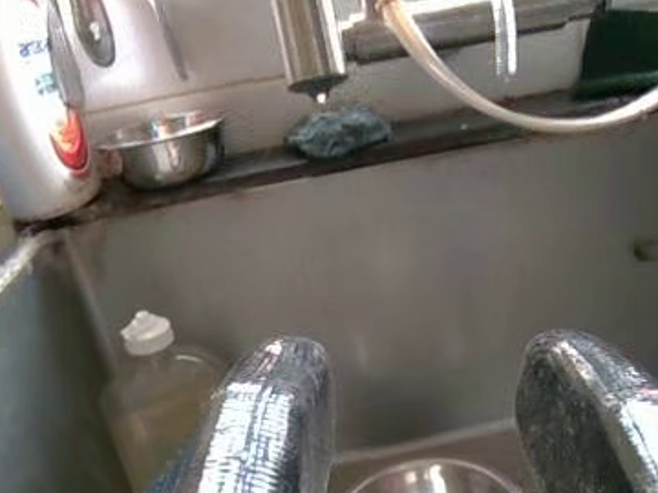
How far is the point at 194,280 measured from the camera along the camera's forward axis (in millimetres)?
494

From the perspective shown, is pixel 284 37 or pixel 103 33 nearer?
pixel 284 37

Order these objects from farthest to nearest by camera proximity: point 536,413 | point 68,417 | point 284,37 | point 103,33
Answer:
1. point 103,33
2. point 68,417
3. point 284,37
4. point 536,413

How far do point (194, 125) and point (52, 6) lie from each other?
110mm

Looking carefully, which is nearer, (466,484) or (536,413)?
(536,413)

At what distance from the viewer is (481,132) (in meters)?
0.471

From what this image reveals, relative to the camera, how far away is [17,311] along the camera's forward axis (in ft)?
1.317

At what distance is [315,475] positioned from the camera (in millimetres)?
74

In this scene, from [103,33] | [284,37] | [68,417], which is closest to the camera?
[284,37]

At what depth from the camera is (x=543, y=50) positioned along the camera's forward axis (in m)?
0.498

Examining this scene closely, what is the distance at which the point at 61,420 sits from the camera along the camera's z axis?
0.415 meters

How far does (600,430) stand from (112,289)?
17.97 inches

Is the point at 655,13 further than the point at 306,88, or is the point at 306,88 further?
the point at 655,13

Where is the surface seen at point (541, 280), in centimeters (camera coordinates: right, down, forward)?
(15.0, 2.3, 50.4)

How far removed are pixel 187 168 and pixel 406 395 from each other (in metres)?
0.222

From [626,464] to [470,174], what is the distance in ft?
1.403

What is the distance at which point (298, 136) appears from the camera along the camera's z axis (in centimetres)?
48.7

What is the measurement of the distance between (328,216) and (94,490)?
0.224 metres

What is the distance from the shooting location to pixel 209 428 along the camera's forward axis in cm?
7.0

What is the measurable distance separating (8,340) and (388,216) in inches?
9.45

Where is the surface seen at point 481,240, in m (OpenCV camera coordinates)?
(0.105, -0.005, 0.494)

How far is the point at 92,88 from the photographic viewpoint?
0.504 metres

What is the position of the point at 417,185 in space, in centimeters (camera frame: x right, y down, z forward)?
(5.9, -4.0, 48.0)
